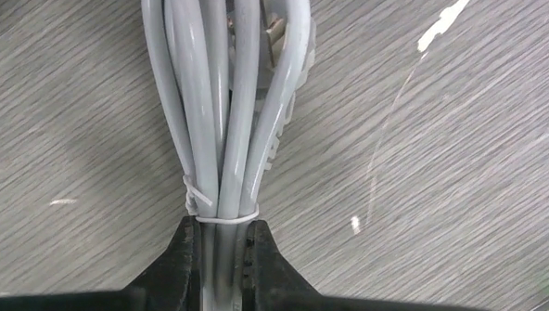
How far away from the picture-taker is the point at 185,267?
9.3 centimetres

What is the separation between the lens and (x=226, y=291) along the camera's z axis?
126 millimetres

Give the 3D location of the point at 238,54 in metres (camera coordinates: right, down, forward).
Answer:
(-0.011, -0.030, 0.120)

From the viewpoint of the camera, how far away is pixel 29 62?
5.40 inches

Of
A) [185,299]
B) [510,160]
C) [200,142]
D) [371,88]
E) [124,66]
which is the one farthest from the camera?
[510,160]

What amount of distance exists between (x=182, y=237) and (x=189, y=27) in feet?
0.201

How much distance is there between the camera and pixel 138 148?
0.497 feet

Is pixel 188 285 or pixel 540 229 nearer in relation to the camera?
pixel 188 285

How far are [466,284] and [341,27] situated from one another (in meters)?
0.133

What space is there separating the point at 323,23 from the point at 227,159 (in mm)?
70

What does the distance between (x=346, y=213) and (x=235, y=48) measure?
3.49 inches

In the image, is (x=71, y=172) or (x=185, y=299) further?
(x=71, y=172)

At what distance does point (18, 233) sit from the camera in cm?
14.7

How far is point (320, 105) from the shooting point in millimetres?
164

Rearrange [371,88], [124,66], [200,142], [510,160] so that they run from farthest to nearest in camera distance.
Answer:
[510,160]
[371,88]
[124,66]
[200,142]

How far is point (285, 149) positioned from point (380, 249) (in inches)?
2.54

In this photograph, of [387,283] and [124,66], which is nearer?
[124,66]

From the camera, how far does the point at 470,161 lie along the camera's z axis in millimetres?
184

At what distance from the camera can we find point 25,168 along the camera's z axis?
143 mm

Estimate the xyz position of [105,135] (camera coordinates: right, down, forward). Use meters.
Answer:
(-0.065, -0.008, 0.148)

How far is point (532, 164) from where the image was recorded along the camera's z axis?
19.1 cm

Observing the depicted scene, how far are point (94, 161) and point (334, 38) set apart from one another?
10.4 cm

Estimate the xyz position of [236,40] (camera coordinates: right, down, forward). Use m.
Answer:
(-0.012, -0.034, 0.121)
